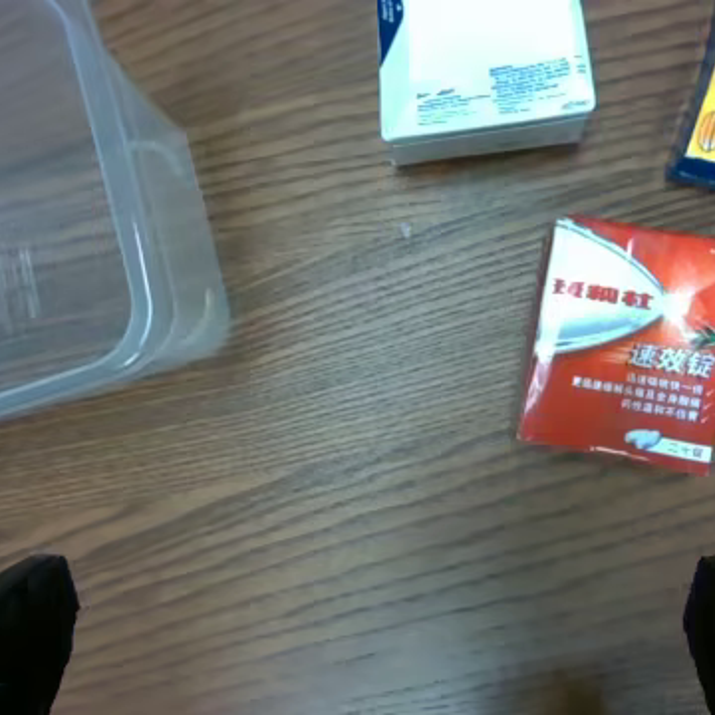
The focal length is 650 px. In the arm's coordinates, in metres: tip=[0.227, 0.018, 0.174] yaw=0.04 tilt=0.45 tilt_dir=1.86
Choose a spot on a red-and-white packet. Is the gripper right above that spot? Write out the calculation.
Red-and-white packet: at (640, 296)
Where the gripper would land: (425, 438)
Gap right in the image ≈ 0.081 m
Gap up in the image ≈ 0.058 m
Image right, in the arm's axes = (cos(yaw), sin(yaw)) = (cos(0.04), sin(0.04)) = (0.999, 0.040)
Image up, in the arm's axes = (-sin(yaw), cos(yaw)) = (-0.040, 0.999)
Move = gap right × image right + gap up × image up = 0.081 × (0.999, 0.040) + 0.058 × (-0.040, 0.999) = (0.079, 0.061) m
Goal = tip + move = (0.227, 0.018) + (0.079, 0.061) = (0.306, 0.079) m
Distance to move = √(0.079² + 0.061²) = 0.100 m
Lined up (within 0.02 m)? 0.100 ≥ 0.02, so no
